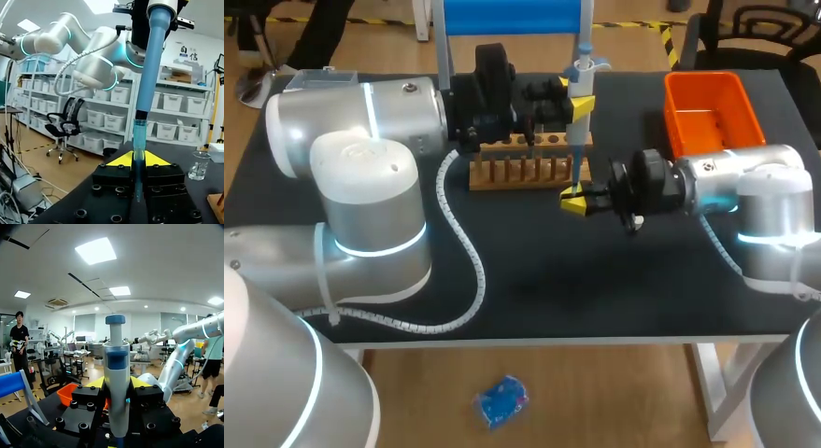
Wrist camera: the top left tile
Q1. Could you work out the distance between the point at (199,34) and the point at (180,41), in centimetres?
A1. 49.5

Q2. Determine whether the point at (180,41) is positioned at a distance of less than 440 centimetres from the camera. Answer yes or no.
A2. yes

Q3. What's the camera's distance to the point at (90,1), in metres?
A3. 1.694

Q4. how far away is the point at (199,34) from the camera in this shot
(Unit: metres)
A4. 1.895

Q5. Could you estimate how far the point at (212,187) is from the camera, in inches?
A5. 9.9

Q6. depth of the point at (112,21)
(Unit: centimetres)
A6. 233.8

